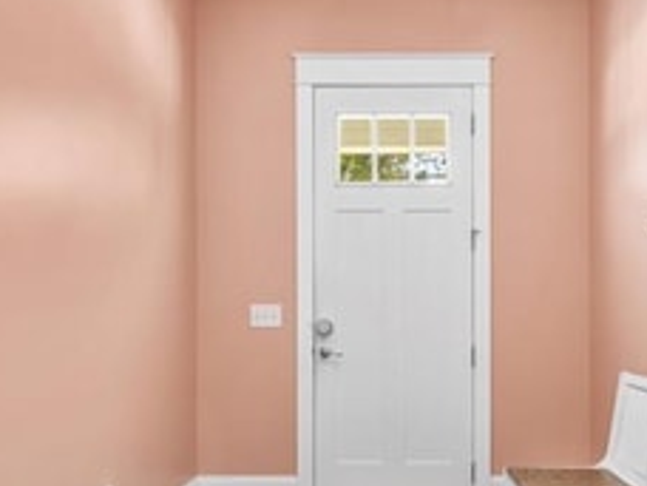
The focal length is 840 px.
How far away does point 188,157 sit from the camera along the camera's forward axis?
173 inches

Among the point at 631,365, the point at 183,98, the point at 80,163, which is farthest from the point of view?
the point at 183,98

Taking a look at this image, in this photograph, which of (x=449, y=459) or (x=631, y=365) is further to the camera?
(x=449, y=459)

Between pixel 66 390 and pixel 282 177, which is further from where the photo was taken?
pixel 282 177

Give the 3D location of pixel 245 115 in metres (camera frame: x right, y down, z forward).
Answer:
(-0.39, -0.66, 4.58)

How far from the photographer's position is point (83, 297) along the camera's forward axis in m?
2.86

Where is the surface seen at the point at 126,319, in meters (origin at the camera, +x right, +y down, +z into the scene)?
(-0.75, 0.30, 3.30)

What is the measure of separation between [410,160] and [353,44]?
2.21 feet

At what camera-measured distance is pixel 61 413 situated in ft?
8.66

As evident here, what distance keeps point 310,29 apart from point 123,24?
1.39 meters

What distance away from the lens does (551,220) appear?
441 centimetres

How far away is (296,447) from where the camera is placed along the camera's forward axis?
438cm

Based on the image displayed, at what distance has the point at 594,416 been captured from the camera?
418 cm

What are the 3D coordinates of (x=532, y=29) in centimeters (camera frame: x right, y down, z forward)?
(111, -111, 449)

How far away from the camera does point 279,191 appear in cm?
452

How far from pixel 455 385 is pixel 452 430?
241 mm

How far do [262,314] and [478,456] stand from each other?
1362 millimetres

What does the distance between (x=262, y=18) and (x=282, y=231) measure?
112 cm

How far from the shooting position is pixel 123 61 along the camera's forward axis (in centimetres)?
338

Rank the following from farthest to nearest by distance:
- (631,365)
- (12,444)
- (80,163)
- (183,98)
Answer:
(183,98), (631,365), (80,163), (12,444)

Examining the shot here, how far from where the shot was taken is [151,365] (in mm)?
3624

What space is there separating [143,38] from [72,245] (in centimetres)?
123

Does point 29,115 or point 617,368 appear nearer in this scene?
point 29,115
